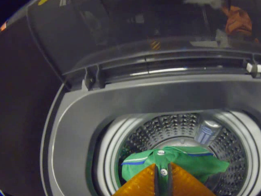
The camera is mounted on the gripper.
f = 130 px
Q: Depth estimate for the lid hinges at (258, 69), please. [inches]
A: ~4.0 in.
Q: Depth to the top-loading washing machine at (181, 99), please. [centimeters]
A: ~15.3 cm.
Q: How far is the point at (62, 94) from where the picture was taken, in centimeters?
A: ~19.7 cm.
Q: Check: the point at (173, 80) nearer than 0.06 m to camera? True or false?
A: False.
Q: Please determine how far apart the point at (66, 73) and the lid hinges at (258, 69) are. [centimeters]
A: ~26.6 cm.
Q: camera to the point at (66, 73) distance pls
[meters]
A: ~0.194 m.
